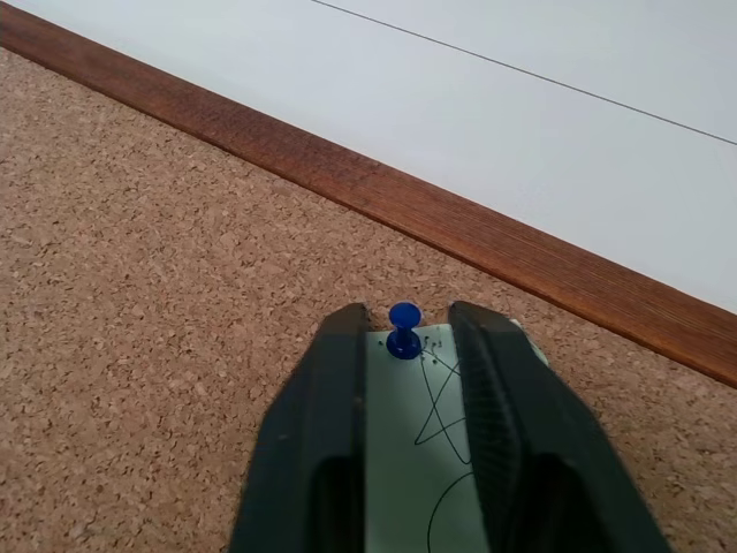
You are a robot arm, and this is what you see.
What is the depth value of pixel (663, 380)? 10.1 cm.
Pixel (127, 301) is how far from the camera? 11.1 cm.
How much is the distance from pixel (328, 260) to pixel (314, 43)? 11.4 cm.
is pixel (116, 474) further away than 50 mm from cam Yep.
